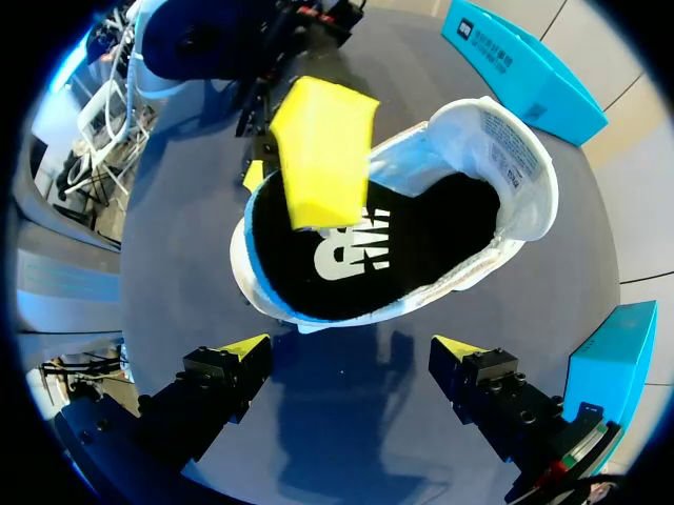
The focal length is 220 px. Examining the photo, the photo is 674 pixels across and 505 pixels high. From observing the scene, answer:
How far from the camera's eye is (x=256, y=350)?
0.088 meters

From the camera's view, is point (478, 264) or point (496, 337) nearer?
point (478, 264)

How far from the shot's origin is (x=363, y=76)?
24.9cm

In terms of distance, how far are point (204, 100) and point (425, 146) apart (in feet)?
1.216

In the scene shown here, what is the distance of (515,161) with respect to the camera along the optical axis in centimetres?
6.7

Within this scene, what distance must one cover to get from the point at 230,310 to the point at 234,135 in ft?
0.695

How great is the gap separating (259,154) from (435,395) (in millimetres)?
259

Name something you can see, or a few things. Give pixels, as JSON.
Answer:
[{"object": "insole", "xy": [390, 246]}]

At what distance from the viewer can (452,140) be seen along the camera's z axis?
0.087m

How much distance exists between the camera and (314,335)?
18.7 cm

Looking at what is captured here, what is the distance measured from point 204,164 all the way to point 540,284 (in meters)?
0.449

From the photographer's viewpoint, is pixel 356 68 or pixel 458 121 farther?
pixel 356 68

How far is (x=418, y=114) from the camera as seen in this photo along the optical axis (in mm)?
237

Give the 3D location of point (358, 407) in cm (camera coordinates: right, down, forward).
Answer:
(0.6, 14.2, 17.7)

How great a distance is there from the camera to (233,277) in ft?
0.630

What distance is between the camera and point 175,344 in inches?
6.87

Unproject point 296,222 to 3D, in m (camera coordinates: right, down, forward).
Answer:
(-0.015, -0.010, 0.059)

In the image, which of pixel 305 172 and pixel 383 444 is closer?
pixel 305 172
